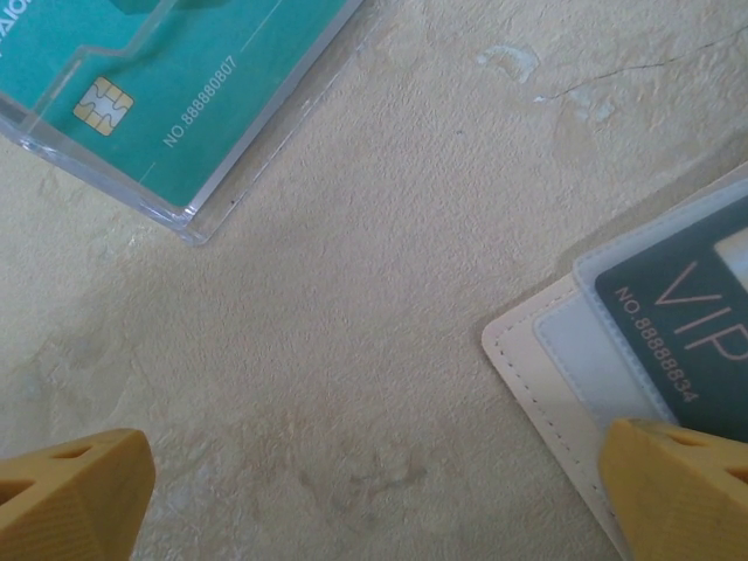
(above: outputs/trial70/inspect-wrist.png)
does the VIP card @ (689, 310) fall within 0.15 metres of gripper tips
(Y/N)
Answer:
Y
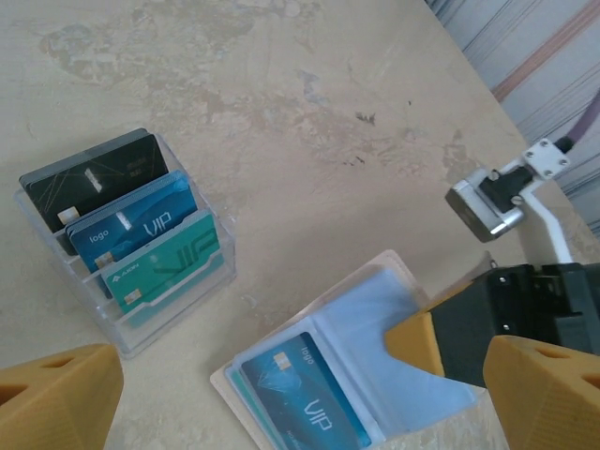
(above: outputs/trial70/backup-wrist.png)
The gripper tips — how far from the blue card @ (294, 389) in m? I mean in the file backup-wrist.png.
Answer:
~0.170 metres
